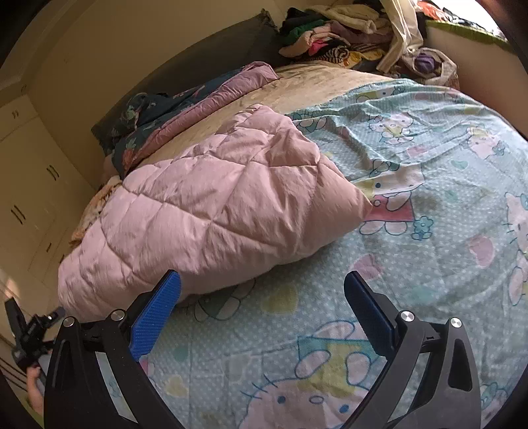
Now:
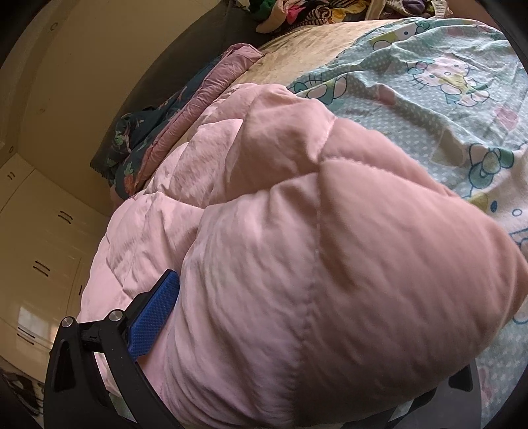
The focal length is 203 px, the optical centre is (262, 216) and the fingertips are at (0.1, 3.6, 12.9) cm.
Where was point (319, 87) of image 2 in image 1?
[308, 120]
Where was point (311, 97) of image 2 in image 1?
[302, 125]
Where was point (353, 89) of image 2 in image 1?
[328, 126]
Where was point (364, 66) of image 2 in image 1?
[341, 112]
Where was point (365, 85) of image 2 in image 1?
[336, 125]
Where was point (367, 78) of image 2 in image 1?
[339, 120]
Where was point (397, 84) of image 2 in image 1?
[356, 128]
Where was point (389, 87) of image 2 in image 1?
[348, 129]
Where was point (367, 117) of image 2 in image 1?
[329, 143]
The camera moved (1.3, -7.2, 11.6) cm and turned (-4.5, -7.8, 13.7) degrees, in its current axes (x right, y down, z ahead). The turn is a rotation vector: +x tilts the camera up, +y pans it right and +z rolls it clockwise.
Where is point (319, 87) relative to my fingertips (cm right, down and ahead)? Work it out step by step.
Same point in image 1: (308, 120)
Lens distortion: too large to triangulate
Depth ~ 21.4 cm
Right of the camera ~ 7.2 cm
Down from the camera ~ -16.5 cm
Offset = (right, down, depth) - fingertips = (7.2, -16.5, 21.4) - (0.1, 3.6, 12.9) = (7.1, -20.1, 8.5) cm
Between the fingers? no
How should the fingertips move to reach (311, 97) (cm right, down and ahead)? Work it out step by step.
Same point in image 1: (302, 125)
Lens distortion: too large to triangulate
Depth ~ 22.0 cm
Right of the camera ~ 6.2 cm
Down from the camera ~ -15.1 cm
Offset = (right, down, depth) - fingertips = (6.2, -15.1, 22.0) - (0.1, 3.6, 12.9) = (6.1, -18.7, 9.1) cm
Between the fingers? no
